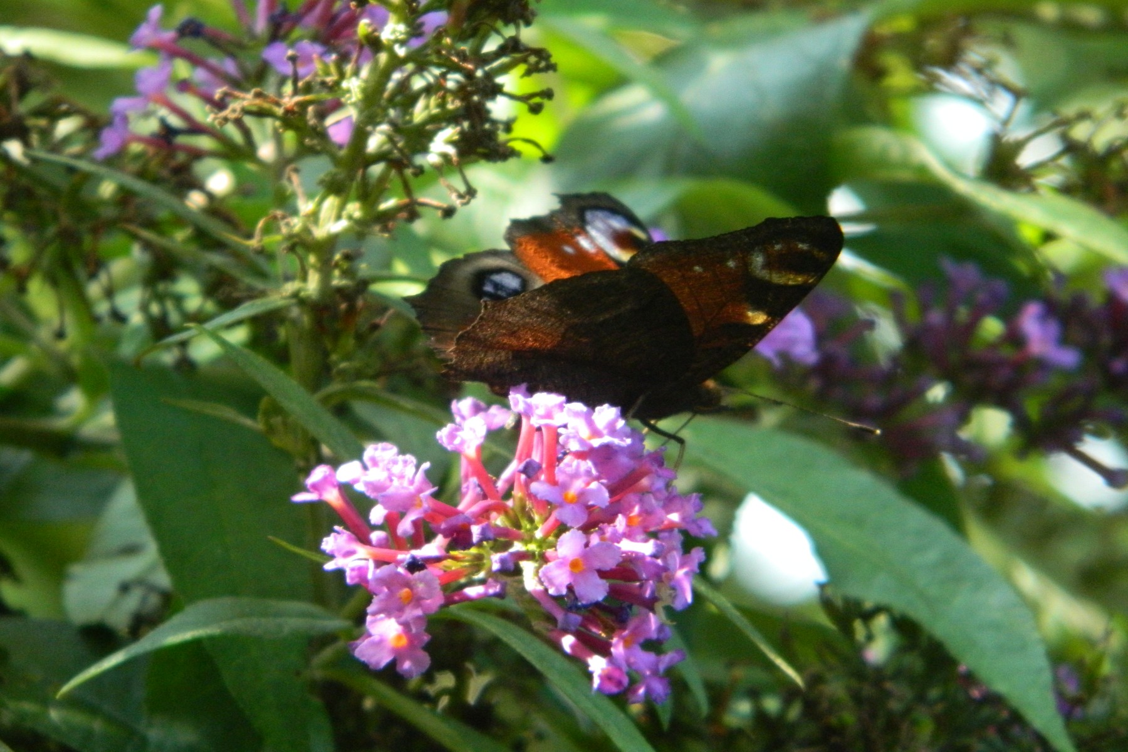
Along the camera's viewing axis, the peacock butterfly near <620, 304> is 17.7 cm out.
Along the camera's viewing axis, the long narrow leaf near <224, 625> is 15.4 cm out.
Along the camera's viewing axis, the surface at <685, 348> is 18.4 cm out.
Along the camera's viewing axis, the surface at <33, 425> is 21.4 cm out.
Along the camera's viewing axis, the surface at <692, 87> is 25.6 cm out.
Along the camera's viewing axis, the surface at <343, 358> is 17.2 cm out.
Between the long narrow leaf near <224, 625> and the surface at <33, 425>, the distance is 7.0 cm.
